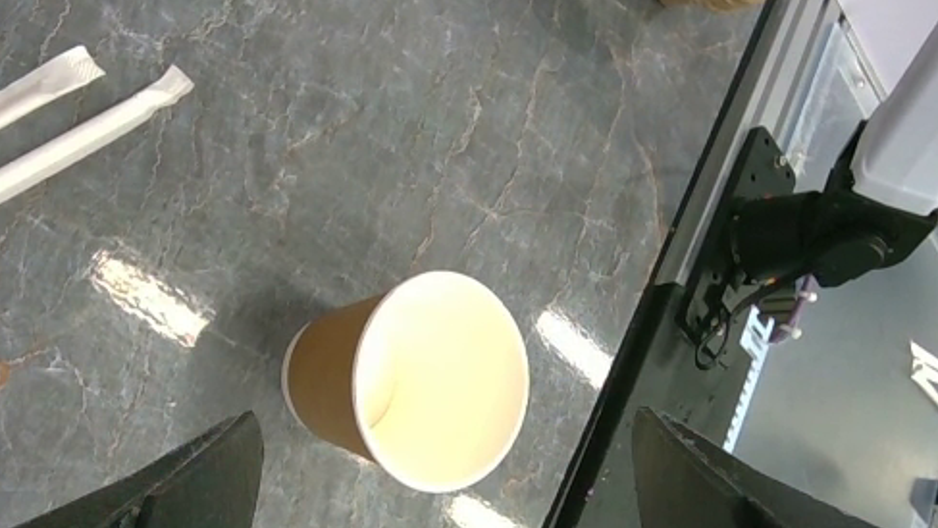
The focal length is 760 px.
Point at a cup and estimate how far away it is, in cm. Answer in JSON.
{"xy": [409, 378], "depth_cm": 38.3}
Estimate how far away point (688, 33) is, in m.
0.574
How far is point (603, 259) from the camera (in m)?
0.505
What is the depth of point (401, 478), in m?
0.290
